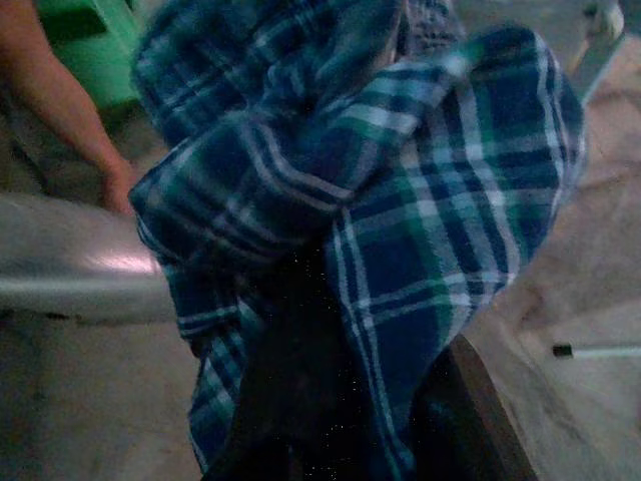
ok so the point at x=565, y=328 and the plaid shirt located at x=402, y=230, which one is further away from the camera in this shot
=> The point at x=565, y=328
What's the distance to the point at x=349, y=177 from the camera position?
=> 6.7 cm
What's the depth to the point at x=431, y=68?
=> 6.7 cm
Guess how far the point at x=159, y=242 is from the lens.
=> 8.1 cm
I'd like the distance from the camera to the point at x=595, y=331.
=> 82.5 cm
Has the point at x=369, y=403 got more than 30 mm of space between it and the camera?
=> Yep
